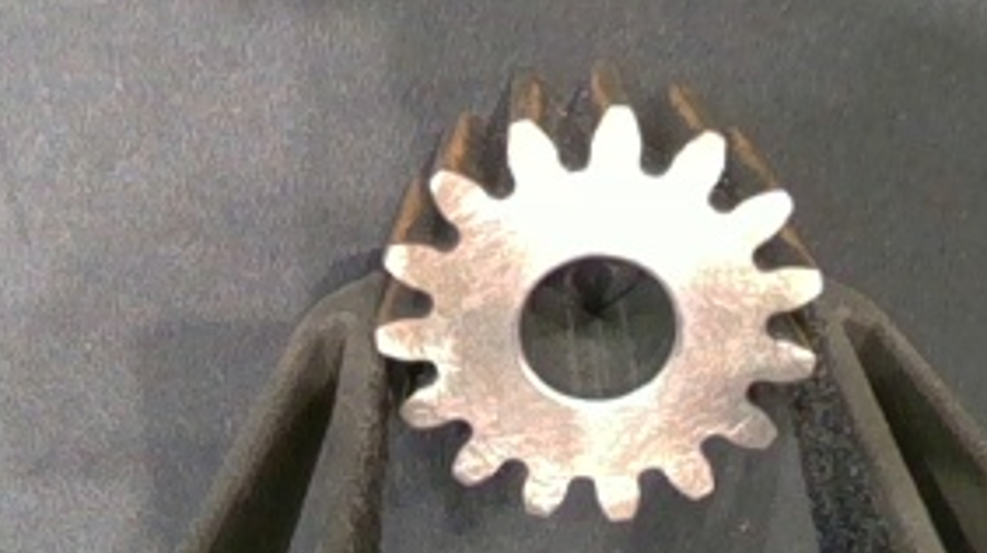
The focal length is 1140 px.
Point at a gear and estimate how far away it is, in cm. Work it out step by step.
Location: (596, 211)
Edges: (585, 478), (618, 105)
Size in the image = sqrt((618 - 585)^2 + (478 - 105)^2) = 374 px
Actual size ≈ 3.7 cm
Distance from the camera = focal length * actual size / size in the image = 1140 * 3.7 / 374 = 11.3 cm
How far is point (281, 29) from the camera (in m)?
0.120
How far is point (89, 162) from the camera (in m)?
0.127
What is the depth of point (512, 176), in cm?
10.5
